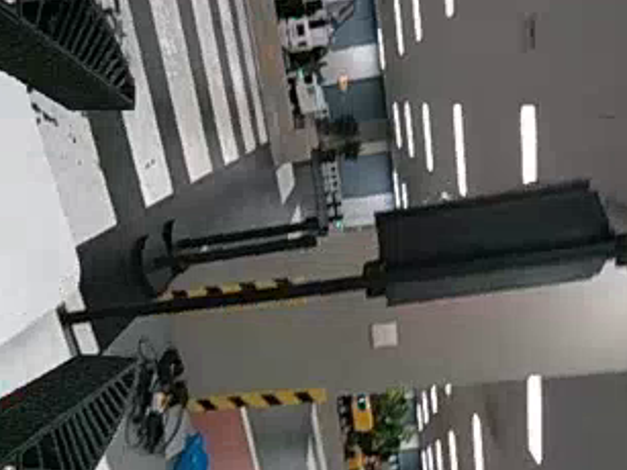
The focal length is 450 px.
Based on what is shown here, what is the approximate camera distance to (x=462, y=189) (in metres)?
6.31

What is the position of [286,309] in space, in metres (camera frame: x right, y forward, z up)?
(-0.139, 2.300, -0.385)

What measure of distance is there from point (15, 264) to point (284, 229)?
7.158ft

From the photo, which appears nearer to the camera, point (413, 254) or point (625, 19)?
point (413, 254)

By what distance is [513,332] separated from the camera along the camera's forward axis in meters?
2.25

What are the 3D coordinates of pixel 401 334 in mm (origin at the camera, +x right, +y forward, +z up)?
(449, 2295, -509)

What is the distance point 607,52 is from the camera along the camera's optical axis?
263.2 centimetres

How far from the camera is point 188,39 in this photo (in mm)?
3397

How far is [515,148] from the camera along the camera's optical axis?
13.832 ft

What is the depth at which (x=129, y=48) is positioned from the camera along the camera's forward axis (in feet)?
7.85

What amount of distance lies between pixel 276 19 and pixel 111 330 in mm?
7800

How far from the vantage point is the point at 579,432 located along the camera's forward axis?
12.268ft

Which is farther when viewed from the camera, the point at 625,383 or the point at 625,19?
the point at 625,383

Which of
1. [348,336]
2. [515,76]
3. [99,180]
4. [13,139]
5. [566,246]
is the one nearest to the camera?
[13,139]

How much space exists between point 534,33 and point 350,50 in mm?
10797

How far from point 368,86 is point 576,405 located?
38.425 ft

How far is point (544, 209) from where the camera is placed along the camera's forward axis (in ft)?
4.73

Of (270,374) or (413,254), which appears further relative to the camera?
(270,374)

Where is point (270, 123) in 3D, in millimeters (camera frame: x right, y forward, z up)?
(-633, 6473, 1633)

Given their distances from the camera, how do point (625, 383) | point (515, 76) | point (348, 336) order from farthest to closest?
point (515, 76), point (625, 383), point (348, 336)

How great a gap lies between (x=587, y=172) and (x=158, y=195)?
279.2 cm

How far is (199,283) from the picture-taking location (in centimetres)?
244.0

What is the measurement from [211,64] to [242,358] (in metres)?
2.72
